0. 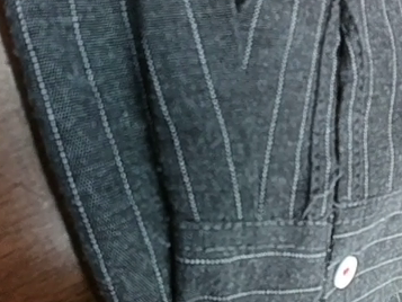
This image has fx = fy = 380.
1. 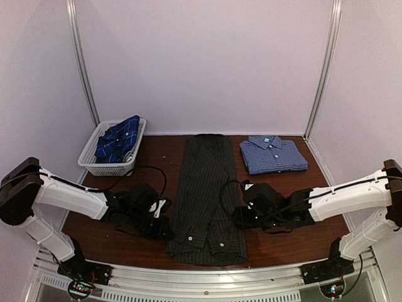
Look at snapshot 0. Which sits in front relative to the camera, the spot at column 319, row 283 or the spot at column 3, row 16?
The spot at column 3, row 16
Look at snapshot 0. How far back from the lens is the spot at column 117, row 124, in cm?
~7.2 cm
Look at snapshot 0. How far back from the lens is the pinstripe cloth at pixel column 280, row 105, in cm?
~8.7 cm
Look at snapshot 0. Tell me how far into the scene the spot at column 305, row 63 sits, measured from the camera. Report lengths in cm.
~8.9 cm
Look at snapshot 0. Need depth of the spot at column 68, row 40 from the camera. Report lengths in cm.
~6.5 cm
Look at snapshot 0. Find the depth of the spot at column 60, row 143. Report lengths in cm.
~6.7 cm
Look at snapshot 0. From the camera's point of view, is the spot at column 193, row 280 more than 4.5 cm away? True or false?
True
